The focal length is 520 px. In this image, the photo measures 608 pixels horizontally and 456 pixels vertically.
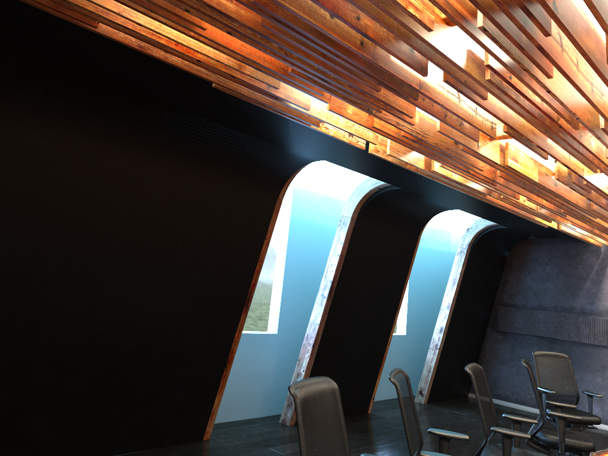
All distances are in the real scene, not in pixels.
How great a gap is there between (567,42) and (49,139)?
144 inches

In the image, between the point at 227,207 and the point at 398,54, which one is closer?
the point at 398,54

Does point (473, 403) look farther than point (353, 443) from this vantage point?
Yes

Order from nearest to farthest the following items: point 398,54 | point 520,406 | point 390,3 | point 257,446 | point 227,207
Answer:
1. point 390,3
2. point 398,54
3. point 227,207
4. point 257,446
5. point 520,406

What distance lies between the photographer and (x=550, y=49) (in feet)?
7.70

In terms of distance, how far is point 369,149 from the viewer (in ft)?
14.8

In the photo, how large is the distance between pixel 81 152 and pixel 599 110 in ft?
12.3

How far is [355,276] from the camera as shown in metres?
7.22

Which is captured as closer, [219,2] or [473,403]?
[219,2]

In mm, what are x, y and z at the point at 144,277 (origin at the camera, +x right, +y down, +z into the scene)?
(-1480, 455, 4996)

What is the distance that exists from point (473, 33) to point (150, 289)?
12.7 feet

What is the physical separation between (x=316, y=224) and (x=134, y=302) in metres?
3.69

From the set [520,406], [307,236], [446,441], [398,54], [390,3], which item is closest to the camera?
[390,3]

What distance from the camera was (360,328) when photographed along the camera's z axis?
7.61 m

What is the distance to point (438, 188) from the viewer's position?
6.31 meters

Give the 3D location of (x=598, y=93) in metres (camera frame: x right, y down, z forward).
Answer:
(1.70, -0.77, 2.94)

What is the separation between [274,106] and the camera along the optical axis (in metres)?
3.54

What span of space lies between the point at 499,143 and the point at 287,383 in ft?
15.6

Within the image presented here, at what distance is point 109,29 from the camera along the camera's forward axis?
265cm

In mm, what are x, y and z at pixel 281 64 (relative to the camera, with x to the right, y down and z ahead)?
(-129, -931, 2916)

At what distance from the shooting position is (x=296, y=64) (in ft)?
9.22

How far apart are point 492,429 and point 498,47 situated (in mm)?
3250

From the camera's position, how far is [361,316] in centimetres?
754
